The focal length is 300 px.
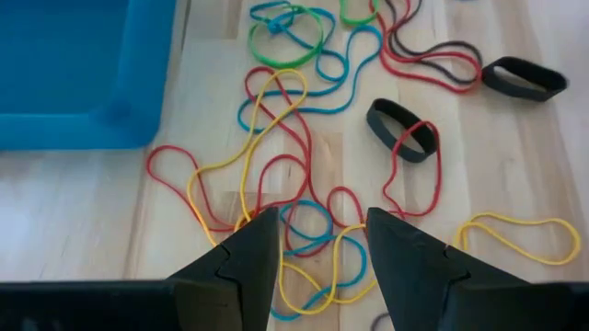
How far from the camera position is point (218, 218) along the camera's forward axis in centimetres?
20.3

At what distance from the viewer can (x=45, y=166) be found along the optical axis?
212 mm

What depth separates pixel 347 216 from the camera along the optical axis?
0.204 meters

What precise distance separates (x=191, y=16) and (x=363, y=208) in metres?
0.212

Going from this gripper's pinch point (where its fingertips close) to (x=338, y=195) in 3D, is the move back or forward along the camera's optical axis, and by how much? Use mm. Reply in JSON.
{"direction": "forward", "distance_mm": 99}

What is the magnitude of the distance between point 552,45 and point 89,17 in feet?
1.275

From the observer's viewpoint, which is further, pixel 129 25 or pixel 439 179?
pixel 439 179

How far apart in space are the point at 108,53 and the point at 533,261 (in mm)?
350

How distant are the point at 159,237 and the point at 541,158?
0.279 metres

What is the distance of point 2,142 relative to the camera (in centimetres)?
19.3

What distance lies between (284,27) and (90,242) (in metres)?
0.216

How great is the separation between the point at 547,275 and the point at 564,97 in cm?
14.0

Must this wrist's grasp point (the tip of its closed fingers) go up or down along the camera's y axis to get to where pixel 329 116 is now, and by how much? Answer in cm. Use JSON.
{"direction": "up", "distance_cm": 5.8}

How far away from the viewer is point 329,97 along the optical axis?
0.230m

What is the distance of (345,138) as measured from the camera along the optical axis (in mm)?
221

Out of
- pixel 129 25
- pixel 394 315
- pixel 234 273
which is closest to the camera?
pixel 234 273

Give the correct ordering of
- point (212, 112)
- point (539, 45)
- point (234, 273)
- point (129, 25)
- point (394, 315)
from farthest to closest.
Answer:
point (539, 45) → point (212, 112) → point (129, 25) → point (394, 315) → point (234, 273)

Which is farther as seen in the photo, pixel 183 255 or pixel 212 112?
pixel 212 112

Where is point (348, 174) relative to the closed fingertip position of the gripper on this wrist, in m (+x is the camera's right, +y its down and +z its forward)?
(0.026, -0.015, 0.103)

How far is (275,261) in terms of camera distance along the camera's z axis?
0.094m

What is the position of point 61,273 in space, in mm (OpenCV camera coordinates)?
(-153, 69, 192)

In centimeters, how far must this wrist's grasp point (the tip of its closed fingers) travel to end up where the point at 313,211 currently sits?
9.6

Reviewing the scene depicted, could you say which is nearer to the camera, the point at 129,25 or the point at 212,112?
the point at 129,25

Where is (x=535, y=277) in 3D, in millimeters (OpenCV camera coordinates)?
(157, 72, 194)

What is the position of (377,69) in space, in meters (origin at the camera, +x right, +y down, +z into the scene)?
(0.065, -0.079, 0.238)

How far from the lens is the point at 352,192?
209mm

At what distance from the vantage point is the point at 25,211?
0.666ft
